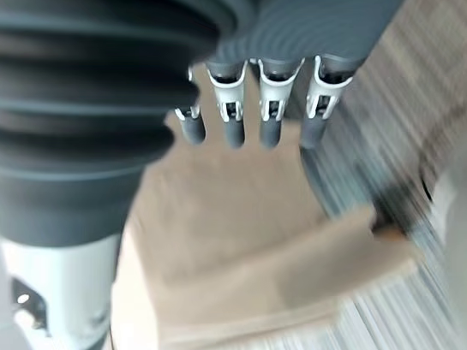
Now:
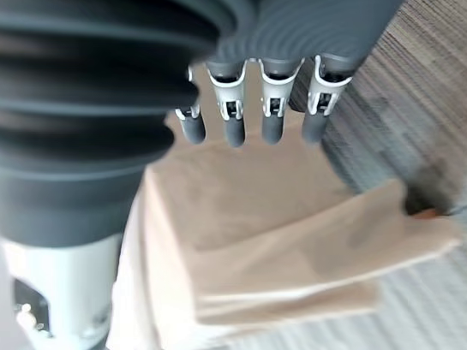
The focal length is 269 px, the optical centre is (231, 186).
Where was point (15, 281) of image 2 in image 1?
on the gripper
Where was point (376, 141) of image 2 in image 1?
[352, 151]
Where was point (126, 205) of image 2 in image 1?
on the gripper
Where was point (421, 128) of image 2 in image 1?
[396, 145]
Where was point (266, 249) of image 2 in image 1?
[238, 279]
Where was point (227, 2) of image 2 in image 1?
on the gripper
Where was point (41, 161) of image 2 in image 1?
on the gripper
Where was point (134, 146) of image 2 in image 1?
on the gripper
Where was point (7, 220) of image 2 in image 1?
on the gripper
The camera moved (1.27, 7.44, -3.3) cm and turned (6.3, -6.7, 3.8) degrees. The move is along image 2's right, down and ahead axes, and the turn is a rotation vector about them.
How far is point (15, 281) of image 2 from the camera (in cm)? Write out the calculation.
In image 1: it moves with the camera, so can't triangulate
Depth by eye ≈ 6.7 cm
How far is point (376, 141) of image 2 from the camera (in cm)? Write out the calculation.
In image 1: (352, 151)
Lens distortion: small
Corrected for the turn = (352, 151) rotated by (-6.3, 6.7, -3.8) degrees = (389, 170)
Parallax in y = 170 − 141 = 29 px
Pixels from centre = 170 − 186 = -16 px
Depth = (focal length × move down − pixels from centre × move ahead) ÷ parallax = (269 × 7.44 − (-16) × (-3.3)) ÷ 29 = (2001.36 − 52.8) ÷ 29 = 1948.56 ÷ 29 = 67.2 cm
